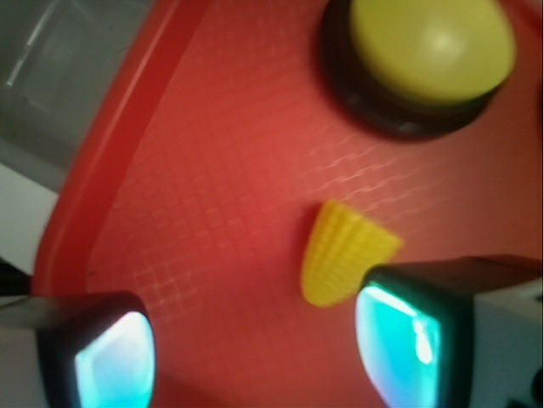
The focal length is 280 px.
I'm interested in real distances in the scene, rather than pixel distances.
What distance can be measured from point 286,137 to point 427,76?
2.53 inches

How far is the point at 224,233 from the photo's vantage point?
0.445ft

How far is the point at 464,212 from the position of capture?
13.6cm

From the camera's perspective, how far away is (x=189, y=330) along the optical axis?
0.132 m

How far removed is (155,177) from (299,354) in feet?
0.362

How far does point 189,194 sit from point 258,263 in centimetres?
4.7

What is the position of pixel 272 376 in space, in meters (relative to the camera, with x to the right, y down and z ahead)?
(0.007, 0.080, 0.130)

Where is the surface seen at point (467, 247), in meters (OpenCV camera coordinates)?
(0.106, 0.020, 0.135)

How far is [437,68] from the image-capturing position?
0.105 meters

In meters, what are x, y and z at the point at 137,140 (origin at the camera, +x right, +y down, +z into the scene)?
(-0.059, -0.033, 0.136)

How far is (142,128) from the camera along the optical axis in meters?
0.136

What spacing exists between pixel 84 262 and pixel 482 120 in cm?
21.5

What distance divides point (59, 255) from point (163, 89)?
0.092 metres

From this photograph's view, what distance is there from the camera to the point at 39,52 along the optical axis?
144 millimetres

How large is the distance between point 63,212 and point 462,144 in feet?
0.645

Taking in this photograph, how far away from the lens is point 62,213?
0.400ft

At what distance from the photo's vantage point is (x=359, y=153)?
13.7 cm

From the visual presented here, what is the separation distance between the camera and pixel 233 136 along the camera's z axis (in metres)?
0.138
